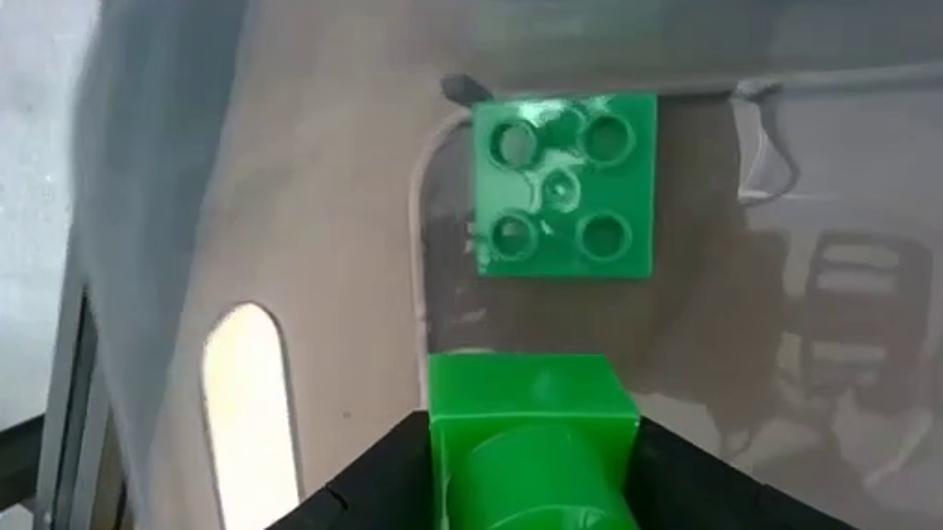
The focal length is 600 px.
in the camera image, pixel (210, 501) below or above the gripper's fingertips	below
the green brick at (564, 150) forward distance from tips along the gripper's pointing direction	1.1cm
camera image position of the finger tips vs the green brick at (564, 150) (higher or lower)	lower
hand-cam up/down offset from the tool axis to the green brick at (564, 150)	4.8cm up
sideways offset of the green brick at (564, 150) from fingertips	0.8cm right
